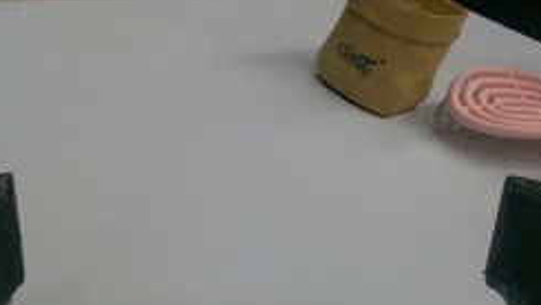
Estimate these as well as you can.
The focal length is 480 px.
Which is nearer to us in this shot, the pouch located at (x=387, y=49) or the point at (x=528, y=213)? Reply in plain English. Weighing the pouch located at (x=387, y=49) against the point at (x=528, y=213) for camera distance, the nearer is the point at (x=528, y=213).
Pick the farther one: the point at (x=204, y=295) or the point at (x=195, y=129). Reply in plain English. Of the two, the point at (x=204, y=295) and the point at (x=195, y=129), the farther is the point at (x=195, y=129).
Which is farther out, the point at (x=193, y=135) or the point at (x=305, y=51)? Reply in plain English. Checking the point at (x=193, y=135) against the point at (x=305, y=51), the farther from the camera turns out to be the point at (x=305, y=51).
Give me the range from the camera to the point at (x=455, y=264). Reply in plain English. In camera coordinates, the point at (x=455, y=264) has a depth of 9.5in.
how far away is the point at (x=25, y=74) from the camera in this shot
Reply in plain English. The distance between the lens and the point at (x=25, y=74) is 10.8in.
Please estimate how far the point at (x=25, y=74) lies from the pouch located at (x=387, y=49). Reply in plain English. In the real scene, the point at (x=25, y=74) and the pouch located at (x=387, y=49) are separated by 9.2in, point to point.
